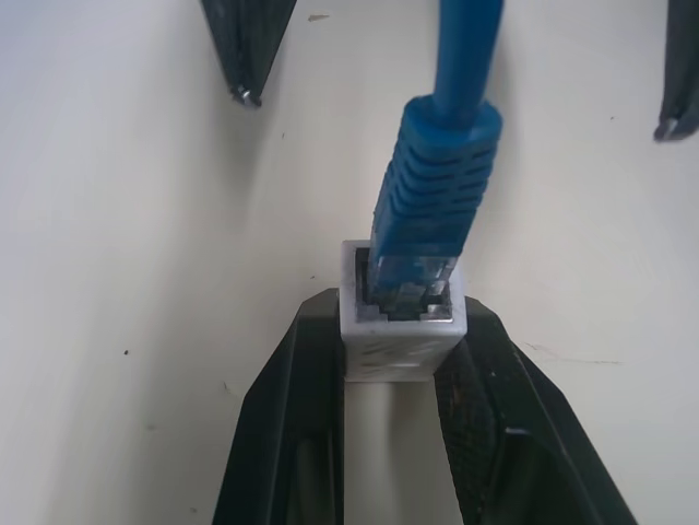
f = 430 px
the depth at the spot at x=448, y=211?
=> 2.3 in
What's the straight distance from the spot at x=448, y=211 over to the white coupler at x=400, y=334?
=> 0.9 in
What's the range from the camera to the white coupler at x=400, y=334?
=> 2.8 in
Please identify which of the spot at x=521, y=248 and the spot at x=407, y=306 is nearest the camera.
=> the spot at x=407, y=306
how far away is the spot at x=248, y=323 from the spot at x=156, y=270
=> 1.1 in
